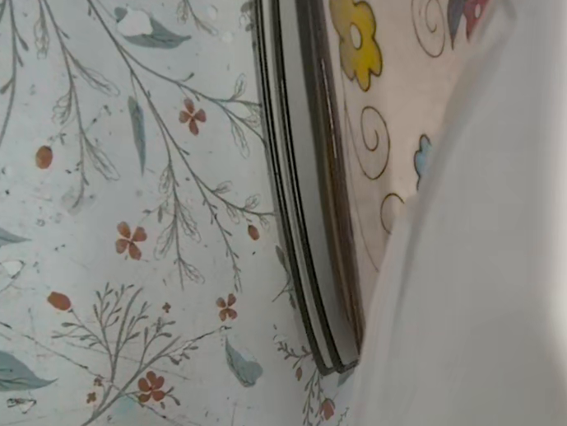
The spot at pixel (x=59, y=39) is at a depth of 23.1cm.
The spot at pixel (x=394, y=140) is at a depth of 29.7cm.
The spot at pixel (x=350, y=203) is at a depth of 25.2cm.
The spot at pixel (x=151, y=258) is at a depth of 24.2cm.
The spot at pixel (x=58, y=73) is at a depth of 22.8cm.
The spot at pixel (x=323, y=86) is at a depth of 25.1cm.
